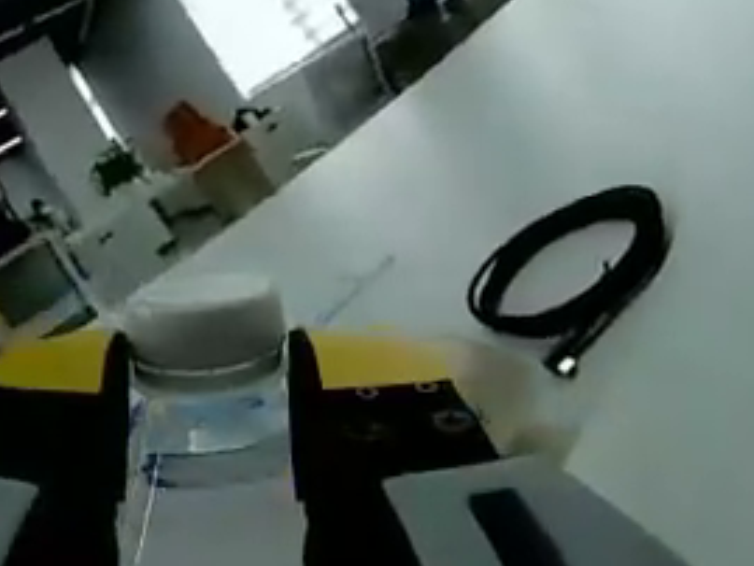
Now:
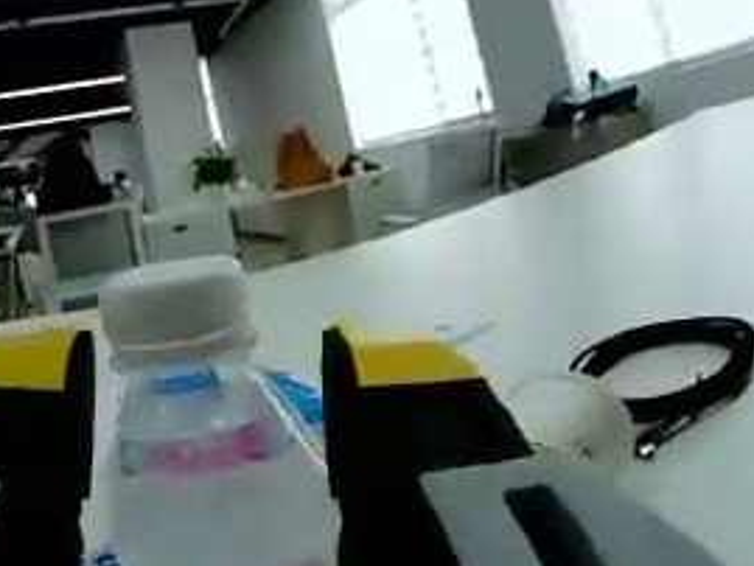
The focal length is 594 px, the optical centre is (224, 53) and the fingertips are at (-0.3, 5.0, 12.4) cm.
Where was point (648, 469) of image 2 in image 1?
[573, 388]
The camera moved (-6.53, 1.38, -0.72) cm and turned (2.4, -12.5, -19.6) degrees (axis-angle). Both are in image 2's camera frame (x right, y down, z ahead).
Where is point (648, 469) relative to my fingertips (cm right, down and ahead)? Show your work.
Same point in image 1: (573, 388)
Lens distortion: too large to triangulate
Depth ≈ 17.9 cm
Right of the camera ≈ 21.0 cm
Down from the camera ≈ 20.5 cm
From the fingertips = (right, down, depth) - fingertips = (21.0, 20.5, 17.9) - (-0.3, 5.0, 12.4) = (21.3, 15.5, 5.5) cm
Is that point where the fingertips would close? no
